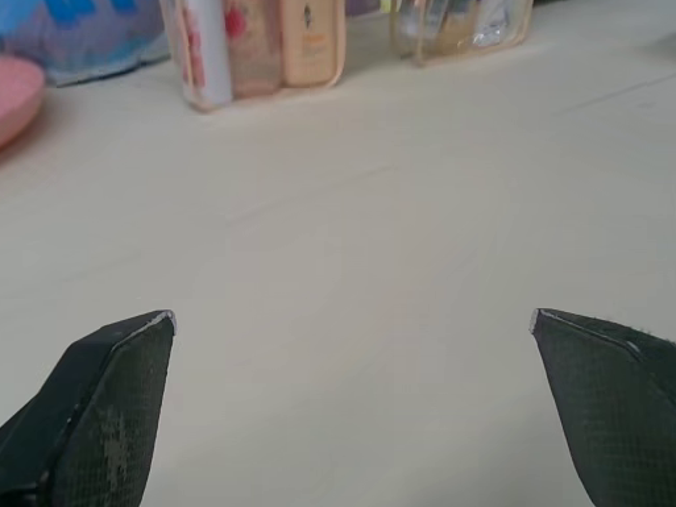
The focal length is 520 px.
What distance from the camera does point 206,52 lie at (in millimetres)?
348

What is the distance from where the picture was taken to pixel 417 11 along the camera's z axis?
40.5 cm

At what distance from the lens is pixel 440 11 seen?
410mm

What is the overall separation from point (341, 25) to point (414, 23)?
0.210 ft

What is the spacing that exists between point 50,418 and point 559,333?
3.17 inches

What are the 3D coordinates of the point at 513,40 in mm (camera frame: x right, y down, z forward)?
(151, -185, 465)

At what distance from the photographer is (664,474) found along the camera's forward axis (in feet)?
0.218

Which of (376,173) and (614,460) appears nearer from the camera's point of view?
(614,460)

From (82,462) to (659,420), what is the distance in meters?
0.072

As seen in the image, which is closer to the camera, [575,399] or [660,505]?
[660,505]

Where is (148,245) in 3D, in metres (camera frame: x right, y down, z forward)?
(-0.092, -0.004, 0.247)

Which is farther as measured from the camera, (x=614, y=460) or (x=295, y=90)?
(x=295, y=90)

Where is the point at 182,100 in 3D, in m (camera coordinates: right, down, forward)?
(-0.125, -0.122, 0.413)

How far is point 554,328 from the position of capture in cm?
9.4

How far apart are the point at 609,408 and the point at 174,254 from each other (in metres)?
0.201

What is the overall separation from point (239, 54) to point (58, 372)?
0.334 meters

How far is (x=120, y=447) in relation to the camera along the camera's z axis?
6.9cm

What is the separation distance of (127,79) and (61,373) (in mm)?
458

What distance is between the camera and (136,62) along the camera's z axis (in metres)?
0.442

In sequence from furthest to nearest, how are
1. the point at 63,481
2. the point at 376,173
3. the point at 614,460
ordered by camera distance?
the point at 376,173 → the point at 614,460 → the point at 63,481

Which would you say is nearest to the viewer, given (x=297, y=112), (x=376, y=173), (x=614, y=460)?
(x=614, y=460)

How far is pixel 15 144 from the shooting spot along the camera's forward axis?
35.9cm

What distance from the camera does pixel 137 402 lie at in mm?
77
